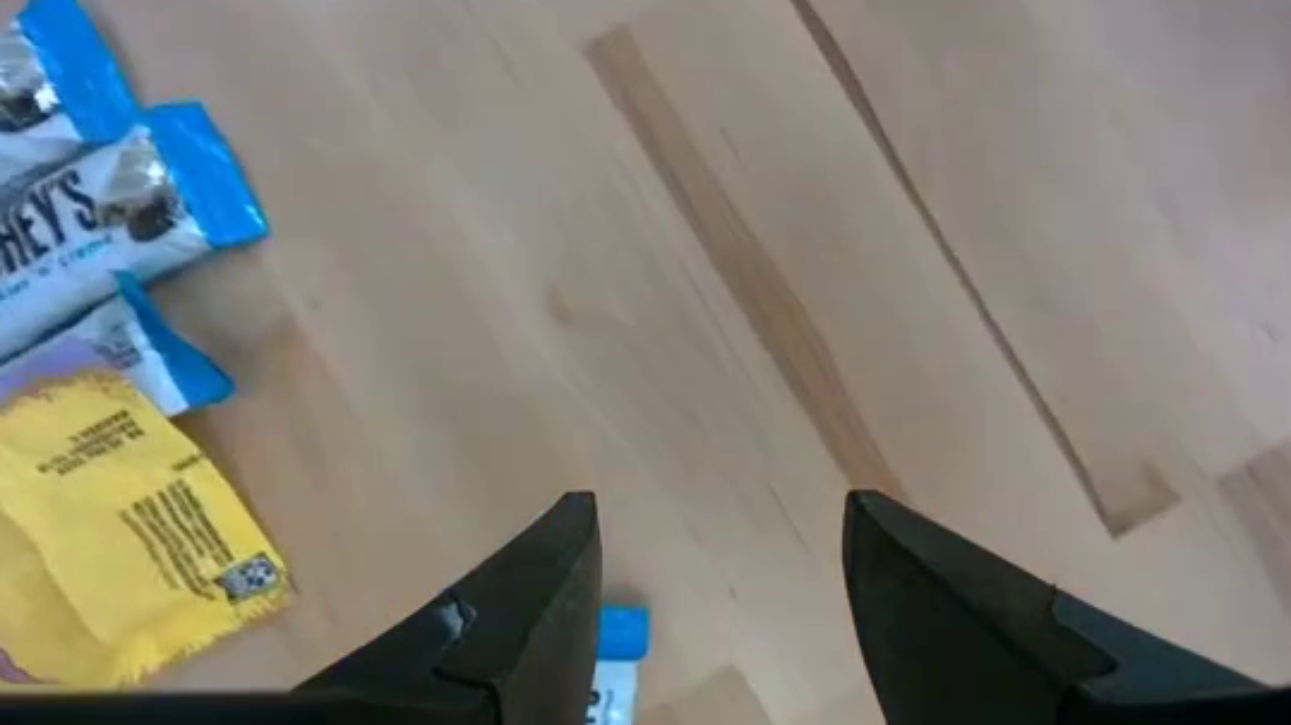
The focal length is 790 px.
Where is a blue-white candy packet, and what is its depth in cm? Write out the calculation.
Position in the image: (130, 212)
Edge pixels: (24, 191), (84, 308)
Span in the image = √((84 - 24)² + (308 - 191)²) = 131 px
Physical span ≈ 2.8 cm
Distance from the camera = focal length · physical span / span in the image = 790 · 2.8 / 131 = 16.9 cm
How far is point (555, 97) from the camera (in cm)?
17.2
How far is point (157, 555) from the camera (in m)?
0.176
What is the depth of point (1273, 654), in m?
0.174
